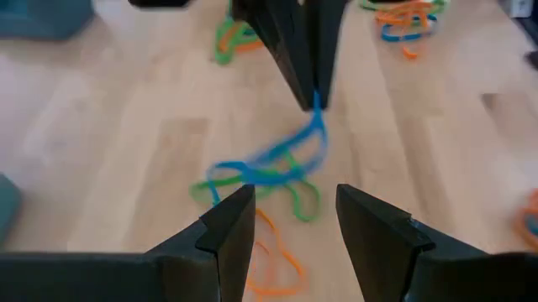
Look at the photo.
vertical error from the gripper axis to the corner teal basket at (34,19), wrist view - 97 mm up
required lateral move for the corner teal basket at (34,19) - left
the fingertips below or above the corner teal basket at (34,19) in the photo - below
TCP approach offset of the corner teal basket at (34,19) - 270 mm
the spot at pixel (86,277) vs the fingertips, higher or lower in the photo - lower
